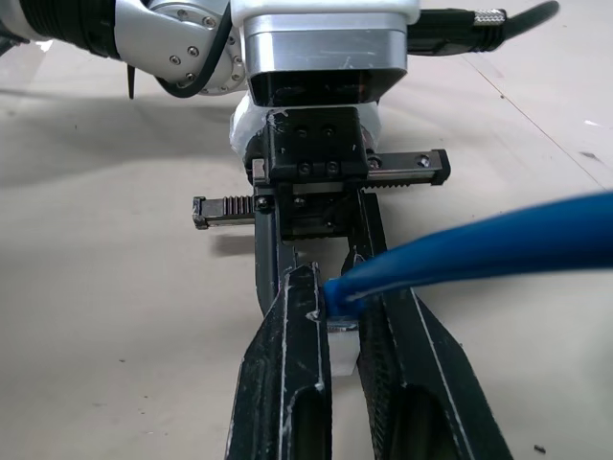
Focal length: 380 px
- Taking depth into account, what's the distance between point 272,252 and point 177,400? Give it in millimetres. Roughly is fine. Digits only.
= 61
- Find the depth of point 446,121. Give it in millimetres. Roughly is fine. Digits only.
= 247
- Report the depth value at point 406,172. Give it in millimetres. Roughly is fine. Digits only.
= 144
- point 177,400 further from lens than point 498,149
Reply YES or NO.
= NO
- Distance of point 190,335 relative to point 498,149? Give it in millimetres. Roughly is fine. Digits only.
= 205
- the depth at point 190,335? Give it in millimetres. Roughly is fine. Digits only.
= 144
- Compute the depth of point 272,252 in camera coordinates. Give it in millimetres. Roughly is fine. Digits only.
= 126
